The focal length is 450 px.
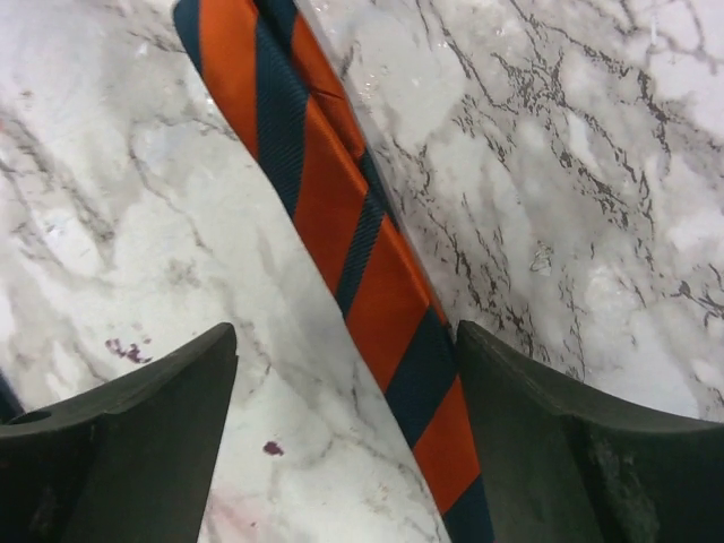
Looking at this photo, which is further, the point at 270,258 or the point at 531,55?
the point at 270,258

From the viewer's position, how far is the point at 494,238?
14.8cm

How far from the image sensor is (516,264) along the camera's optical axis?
0.148 meters

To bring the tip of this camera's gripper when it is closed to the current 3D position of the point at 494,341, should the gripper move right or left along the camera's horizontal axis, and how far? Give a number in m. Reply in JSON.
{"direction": "right", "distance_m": 0.041}

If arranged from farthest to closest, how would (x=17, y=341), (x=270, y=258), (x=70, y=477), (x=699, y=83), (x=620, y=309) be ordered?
(x=17, y=341) → (x=270, y=258) → (x=620, y=309) → (x=699, y=83) → (x=70, y=477)

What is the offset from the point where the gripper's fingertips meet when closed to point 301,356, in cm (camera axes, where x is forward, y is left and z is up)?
(3.3, 2.0, -1.4)

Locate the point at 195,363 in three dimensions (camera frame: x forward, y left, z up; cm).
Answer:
(10.9, 4.2, -2.2)

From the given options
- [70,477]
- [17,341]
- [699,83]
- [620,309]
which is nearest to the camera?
[70,477]

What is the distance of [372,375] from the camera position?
16.3 centimetres

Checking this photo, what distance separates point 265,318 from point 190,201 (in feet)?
0.181

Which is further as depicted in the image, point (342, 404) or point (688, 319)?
point (342, 404)

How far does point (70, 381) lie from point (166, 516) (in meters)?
0.172

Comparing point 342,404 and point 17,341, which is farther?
point 17,341

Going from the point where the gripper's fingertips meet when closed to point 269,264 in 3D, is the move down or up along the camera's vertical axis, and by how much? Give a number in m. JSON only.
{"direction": "up", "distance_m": 0.023}

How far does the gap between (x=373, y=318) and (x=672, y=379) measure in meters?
0.100

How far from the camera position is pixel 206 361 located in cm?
11.7

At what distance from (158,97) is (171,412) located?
0.126m

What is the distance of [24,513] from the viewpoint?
0.058m

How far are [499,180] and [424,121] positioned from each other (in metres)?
0.031

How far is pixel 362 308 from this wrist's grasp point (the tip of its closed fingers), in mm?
10

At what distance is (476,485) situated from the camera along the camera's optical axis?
16.0 cm

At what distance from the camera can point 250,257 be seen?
176mm

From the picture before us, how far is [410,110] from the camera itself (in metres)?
0.144

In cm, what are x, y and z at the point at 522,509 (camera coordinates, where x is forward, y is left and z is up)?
(8.9, -3.2, -4.8)

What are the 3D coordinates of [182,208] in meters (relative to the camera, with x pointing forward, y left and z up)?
(0.178, 0.073, 0.026)

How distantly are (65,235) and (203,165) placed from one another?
8.3 centimetres

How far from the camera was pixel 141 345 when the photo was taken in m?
0.205
